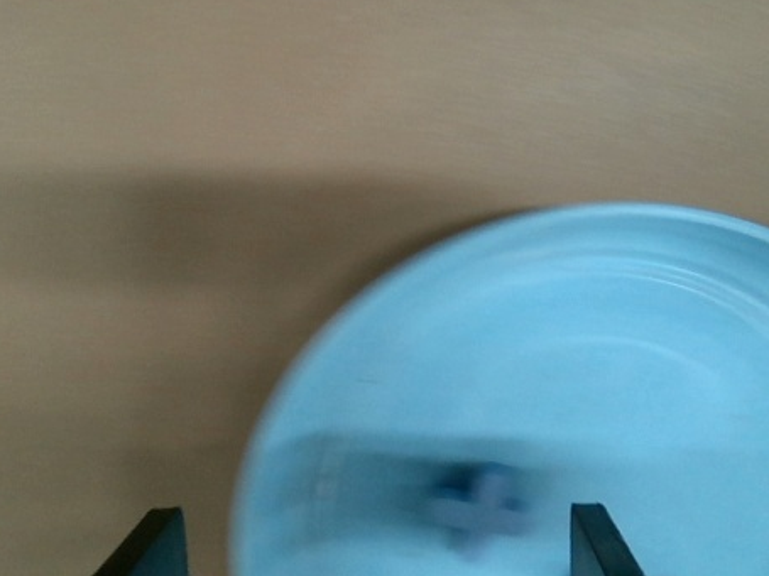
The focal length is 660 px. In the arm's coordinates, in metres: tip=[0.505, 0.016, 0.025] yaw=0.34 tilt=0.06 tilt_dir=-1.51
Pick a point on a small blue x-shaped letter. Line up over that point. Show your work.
Small blue x-shaped letter: pixel (477, 500)
Where the gripper would land: (384, 471)
Gap right in the picture ~ 0.027 m
Gap up in the picture ~ -0.010 m
Picture right, in the arm's axes = (cos(yaw), sin(yaw)) = (cos(0.34), sin(0.34)) = (0.943, 0.333)
Picture up, in the arm's axes = (-sin(yaw), cos(yaw)) = (-0.333, 0.943)
Move = gap right * picture right + gap up * picture up = 0.027 * (0.943, 0.333) + (-0.010) * (-0.333, 0.943) = (0.029, 0.000) m
Goal = tip + move = (0.505, 0.016) + (0.029, 0.000) = (0.534, 0.016) m
Distance to move = sqrt(0.029**2 + 0.000**2) = 0.029 m
Lined up before the move (within 0.02 m)? 0.029 >= 0.02, so no
